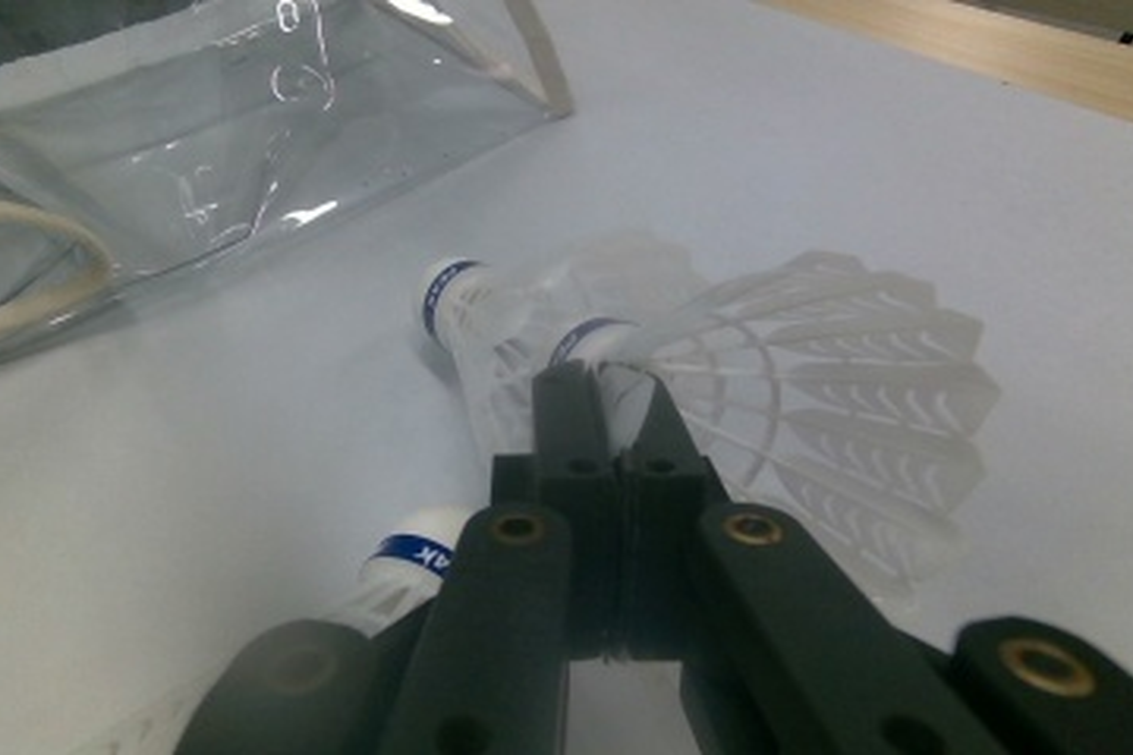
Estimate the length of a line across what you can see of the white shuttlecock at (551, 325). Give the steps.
True span ≈ 6.0 cm
Endpoints: (456, 369), (688, 263)
Apparent span = √((688 - 456)² + (369 - 263)²) = 255 px
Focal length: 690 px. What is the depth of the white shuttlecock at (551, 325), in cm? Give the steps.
Depth = focal length × true span / apparent span = 690 × 6.0 / 255 = 16.2 cm
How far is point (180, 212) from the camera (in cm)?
25.8
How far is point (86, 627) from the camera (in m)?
0.15
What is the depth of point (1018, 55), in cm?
30.5
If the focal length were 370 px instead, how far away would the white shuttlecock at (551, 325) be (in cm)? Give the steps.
Depth = focal length × true span / apparent span = 370 × 6.0 / 255 = 8.7 cm
